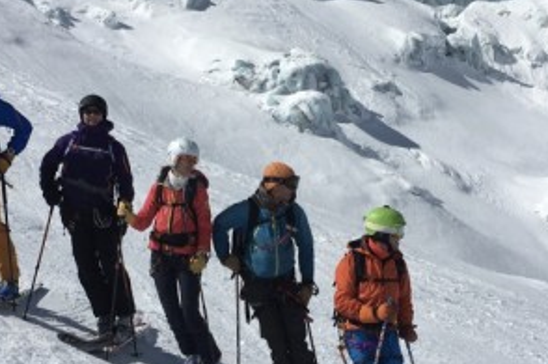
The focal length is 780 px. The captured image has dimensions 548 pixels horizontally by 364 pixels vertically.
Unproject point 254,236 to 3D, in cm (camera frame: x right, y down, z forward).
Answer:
(-16, 44, 628)

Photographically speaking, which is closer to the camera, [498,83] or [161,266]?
[161,266]

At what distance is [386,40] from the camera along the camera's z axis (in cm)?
4365

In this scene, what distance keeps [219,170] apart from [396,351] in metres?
14.8

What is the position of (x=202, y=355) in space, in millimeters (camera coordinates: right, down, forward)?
(-620, 1494, 6691)

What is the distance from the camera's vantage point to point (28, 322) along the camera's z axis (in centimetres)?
734

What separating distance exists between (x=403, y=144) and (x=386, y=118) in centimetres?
248

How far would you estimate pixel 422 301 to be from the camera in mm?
13277

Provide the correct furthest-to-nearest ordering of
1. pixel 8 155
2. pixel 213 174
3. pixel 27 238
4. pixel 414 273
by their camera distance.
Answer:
pixel 213 174 → pixel 414 273 → pixel 27 238 → pixel 8 155

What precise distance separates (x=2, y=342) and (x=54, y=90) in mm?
19315

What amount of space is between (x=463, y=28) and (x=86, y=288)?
145 ft

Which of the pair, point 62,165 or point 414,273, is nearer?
point 62,165

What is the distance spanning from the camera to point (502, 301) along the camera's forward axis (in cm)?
1481

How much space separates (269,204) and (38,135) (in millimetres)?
13206

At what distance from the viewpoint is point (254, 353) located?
8521mm

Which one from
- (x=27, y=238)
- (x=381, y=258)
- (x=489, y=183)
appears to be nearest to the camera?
(x=381, y=258)

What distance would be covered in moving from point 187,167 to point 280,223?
3.09 ft

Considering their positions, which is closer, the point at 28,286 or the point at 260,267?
the point at 260,267

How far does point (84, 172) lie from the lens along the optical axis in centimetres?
691

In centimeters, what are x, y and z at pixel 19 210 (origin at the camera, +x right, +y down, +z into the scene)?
(-421, 46, 1276)

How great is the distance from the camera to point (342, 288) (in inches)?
241

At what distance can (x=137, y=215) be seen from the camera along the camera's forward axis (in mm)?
6640

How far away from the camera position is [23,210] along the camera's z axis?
1283 cm
